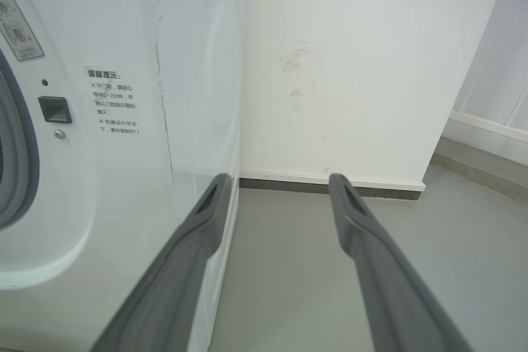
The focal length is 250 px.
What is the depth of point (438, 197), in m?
1.00
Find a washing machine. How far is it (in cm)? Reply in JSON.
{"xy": [98, 67], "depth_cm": 17.1}
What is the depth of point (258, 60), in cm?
75.4
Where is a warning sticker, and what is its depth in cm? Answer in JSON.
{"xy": [112, 94], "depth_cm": 18.0}
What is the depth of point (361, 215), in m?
0.09
